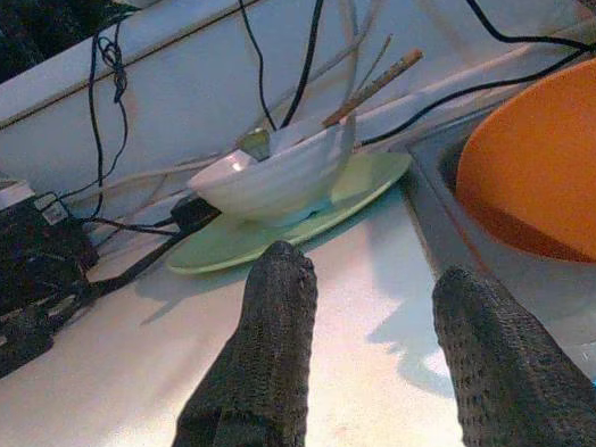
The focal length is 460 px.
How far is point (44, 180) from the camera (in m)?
0.58
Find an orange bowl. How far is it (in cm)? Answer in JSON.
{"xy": [581, 171], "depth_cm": 29.9}
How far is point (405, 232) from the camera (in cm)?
29.7
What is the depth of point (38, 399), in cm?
31.1
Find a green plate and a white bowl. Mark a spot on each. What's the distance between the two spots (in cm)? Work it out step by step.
Green plate: at (230, 241), depth ≈ 40.3 cm
White bowl: at (279, 190), depth ≈ 34.5 cm
Offset in the image plane ≈ 6.1 cm
Depth offset = 40.3 - 34.5 = 5.8 cm
Total distance = √(offset in the image plane² + depth offset²) = √(6.1² + 5.8²) = 8.4 cm
